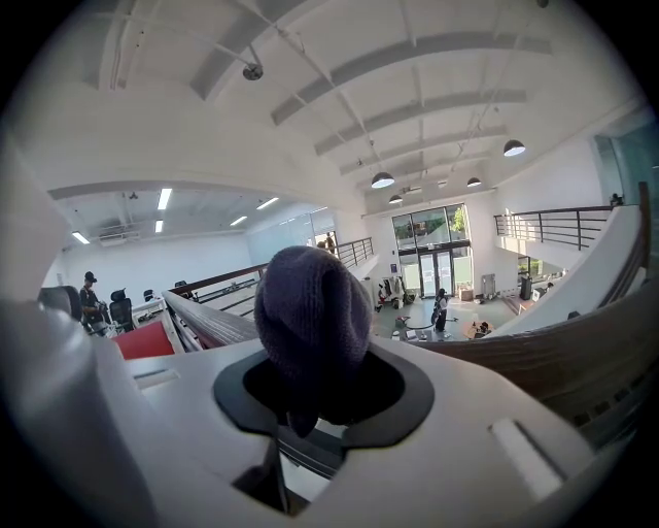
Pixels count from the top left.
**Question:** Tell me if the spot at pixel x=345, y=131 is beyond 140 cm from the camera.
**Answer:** yes

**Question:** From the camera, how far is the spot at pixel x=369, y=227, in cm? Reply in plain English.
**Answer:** The spot at pixel x=369, y=227 lies at roughly 703 cm from the camera.

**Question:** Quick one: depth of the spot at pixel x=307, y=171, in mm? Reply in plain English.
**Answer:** In camera coordinates, the spot at pixel x=307, y=171 has a depth of 3248 mm.

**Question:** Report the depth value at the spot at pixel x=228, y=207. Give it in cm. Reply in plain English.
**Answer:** Relative to the camera, the spot at pixel x=228, y=207 sits at a depth of 542 cm.

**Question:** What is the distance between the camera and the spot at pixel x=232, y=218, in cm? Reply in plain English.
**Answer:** Along the camera's viewing axis, the spot at pixel x=232, y=218 is 594 cm out.

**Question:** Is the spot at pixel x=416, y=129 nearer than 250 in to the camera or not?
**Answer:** yes

